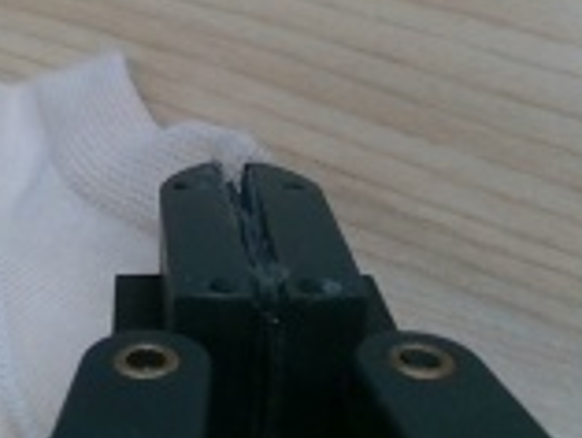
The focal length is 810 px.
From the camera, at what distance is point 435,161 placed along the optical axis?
5.51 inches

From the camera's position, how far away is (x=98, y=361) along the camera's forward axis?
70 mm

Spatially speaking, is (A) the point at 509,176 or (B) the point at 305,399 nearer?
(B) the point at 305,399

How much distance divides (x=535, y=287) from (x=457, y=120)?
3.3 cm

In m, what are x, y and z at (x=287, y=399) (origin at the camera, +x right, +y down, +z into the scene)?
(-0.001, 0.017, 0.078)

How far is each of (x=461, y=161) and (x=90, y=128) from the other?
6.3cm

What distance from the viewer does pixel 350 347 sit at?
78 millimetres

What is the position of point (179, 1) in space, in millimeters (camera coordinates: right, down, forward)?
(-23, -45, 163)

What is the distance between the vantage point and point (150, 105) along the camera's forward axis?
0.489 ft

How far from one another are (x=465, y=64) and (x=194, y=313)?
9.1 centimetres

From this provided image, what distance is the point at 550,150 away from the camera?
0.460 ft

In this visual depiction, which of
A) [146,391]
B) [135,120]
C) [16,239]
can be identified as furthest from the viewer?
[135,120]

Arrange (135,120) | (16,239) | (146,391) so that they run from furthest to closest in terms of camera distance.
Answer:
(135,120)
(16,239)
(146,391)

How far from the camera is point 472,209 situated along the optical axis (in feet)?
0.443

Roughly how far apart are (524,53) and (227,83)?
0.053 metres

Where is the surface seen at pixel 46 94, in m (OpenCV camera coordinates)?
(-0.047, -0.024, 0.148)

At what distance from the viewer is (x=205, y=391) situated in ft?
0.221

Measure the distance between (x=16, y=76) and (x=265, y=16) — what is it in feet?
0.167

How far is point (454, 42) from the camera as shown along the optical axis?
0.502 feet

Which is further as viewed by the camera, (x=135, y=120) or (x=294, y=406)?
(x=135, y=120)

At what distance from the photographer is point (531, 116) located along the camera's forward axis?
14.4cm
